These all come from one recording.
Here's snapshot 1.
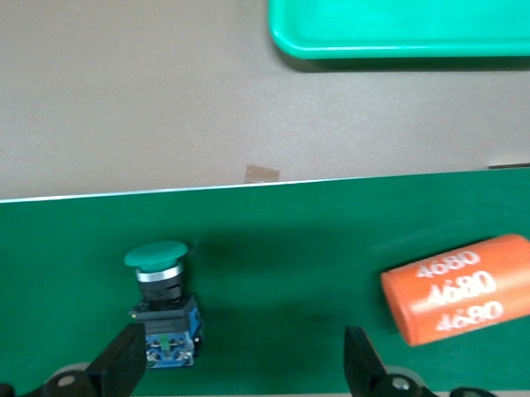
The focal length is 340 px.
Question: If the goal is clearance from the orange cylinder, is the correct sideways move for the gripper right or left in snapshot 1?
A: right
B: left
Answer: B

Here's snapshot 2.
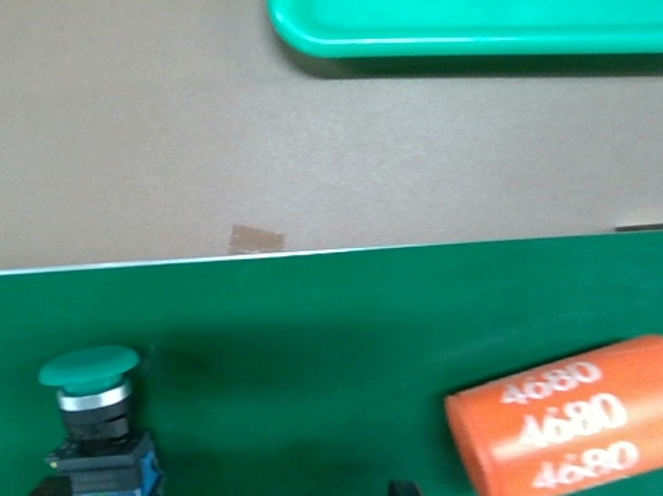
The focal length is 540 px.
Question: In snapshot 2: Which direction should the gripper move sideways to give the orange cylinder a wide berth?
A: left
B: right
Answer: A

